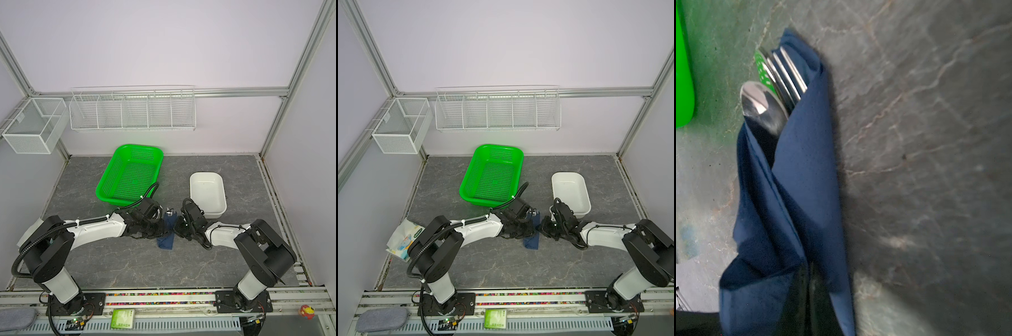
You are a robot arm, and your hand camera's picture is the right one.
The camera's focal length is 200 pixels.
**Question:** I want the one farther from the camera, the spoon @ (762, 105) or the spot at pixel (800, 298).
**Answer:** The spoon @ (762, 105) is more distant.

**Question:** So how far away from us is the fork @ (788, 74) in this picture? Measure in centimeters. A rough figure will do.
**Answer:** Roughly 9 centimetres.

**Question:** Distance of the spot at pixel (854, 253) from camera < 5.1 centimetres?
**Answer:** No

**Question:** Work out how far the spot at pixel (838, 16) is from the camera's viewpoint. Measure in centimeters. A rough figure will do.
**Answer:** I'd say 8 centimetres.

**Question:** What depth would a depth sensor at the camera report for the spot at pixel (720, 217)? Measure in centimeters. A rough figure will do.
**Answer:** Its depth is about 19 centimetres.

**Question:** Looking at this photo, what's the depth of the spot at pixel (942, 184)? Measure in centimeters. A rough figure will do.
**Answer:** Close to 7 centimetres.

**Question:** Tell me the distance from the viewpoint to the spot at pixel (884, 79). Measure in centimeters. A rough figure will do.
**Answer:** Its depth is about 8 centimetres.

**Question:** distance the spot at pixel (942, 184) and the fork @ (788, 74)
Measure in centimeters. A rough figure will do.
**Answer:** It's about 8 centimetres.

